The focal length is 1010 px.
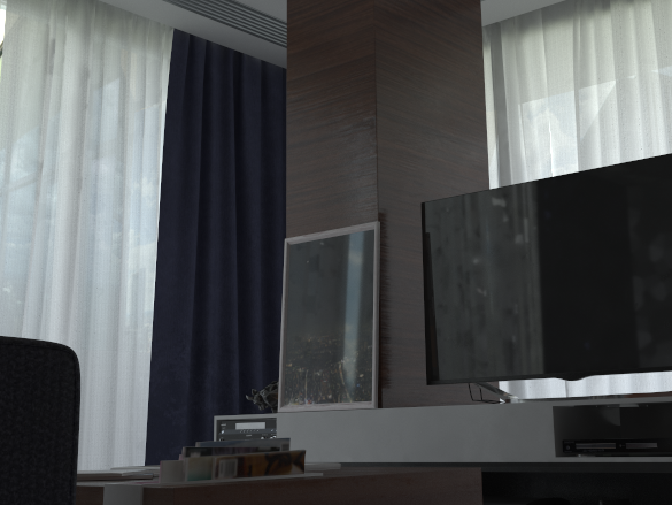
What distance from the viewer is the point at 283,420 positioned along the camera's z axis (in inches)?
159

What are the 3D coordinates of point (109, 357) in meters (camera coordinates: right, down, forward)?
(-1.07, 0.49, 4.92)

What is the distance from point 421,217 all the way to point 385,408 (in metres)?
0.83

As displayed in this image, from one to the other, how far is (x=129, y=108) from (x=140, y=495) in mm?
3925

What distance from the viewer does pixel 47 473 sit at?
0.92m

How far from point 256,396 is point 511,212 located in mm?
1511

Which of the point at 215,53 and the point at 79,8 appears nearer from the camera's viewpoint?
the point at 79,8

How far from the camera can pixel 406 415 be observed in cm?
363

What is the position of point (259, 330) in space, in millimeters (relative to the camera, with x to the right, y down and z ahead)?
(-417, 422, 5602)

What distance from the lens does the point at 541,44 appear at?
529 centimetres

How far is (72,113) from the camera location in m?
4.95

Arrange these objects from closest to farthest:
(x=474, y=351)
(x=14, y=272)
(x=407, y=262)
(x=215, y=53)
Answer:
(x=474, y=351), (x=407, y=262), (x=14, y=272), (x=215, y=53)

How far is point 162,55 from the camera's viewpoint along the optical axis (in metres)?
5.38

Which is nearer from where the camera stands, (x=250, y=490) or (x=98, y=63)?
(x=250, y=490)

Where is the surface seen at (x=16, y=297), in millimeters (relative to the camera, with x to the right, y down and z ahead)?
(-1414, 194, 4592)

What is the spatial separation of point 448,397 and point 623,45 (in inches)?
80.7

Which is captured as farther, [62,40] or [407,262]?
[62,40]

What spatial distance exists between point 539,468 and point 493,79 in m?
2.73

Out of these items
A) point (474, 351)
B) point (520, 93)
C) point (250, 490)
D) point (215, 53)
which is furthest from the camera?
point (215, 53)

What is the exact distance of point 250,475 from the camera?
5.77 ft

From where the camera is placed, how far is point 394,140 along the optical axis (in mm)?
4047

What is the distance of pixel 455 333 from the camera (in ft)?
12.4

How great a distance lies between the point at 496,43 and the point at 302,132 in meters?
1.72
